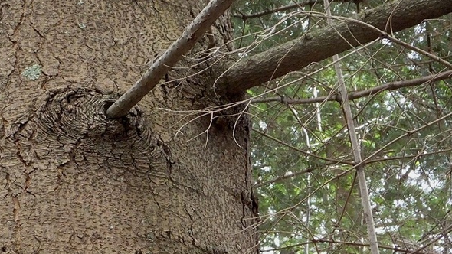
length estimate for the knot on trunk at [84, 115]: 0.4 ft.
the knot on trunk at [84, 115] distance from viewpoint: 4.7 ft.
